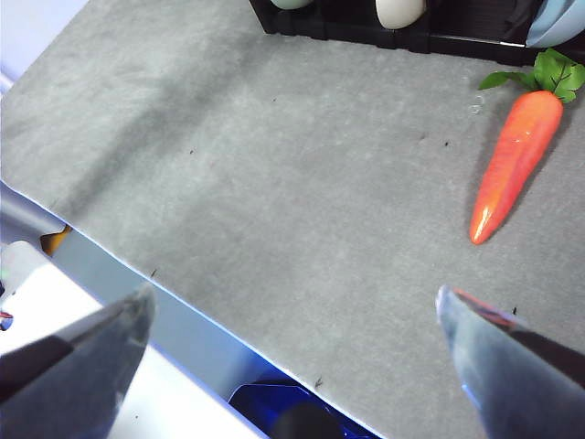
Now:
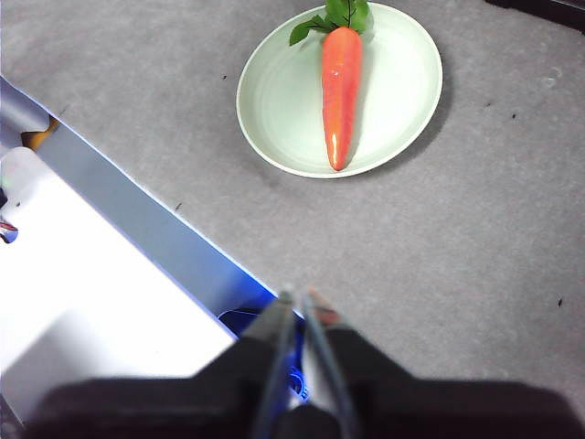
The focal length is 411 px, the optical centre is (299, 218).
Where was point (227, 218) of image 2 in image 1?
[197, 276]
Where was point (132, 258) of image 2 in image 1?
hidden
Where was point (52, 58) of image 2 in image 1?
[45, 159]
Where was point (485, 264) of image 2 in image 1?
[437, 284]
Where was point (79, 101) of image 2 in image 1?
[67, 193]
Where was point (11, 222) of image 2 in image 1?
[7, 310]
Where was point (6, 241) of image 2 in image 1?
[3, 329]
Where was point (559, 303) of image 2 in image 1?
[513, 311]
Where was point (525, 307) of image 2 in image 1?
hidden
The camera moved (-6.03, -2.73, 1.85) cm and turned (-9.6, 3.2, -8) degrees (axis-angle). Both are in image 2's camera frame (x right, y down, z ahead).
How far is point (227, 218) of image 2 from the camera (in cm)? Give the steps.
Match in image 1: (197, 276)
Lens distortion: small
Without the rotation = (197, 276) rotated by (9.6, -3.2, 8) degrees = (171, 191)
Parallax in x = 171 - 227 = -56 px
Pixels from centre = 171 - 299 = -128 px
Depth = (focal length * move right - pixels from centre * move ahead) / parallax = (411 * (-6.03) - (-128) * 1.85) / (-56) = (-2478.33 - (-236.8)) / (-56) = -2241.53 / (-56) = 40.0 cm
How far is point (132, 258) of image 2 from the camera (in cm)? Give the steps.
Match in image 1: hidden, so can't triangulate
Depth by eye: about 40.7 cm
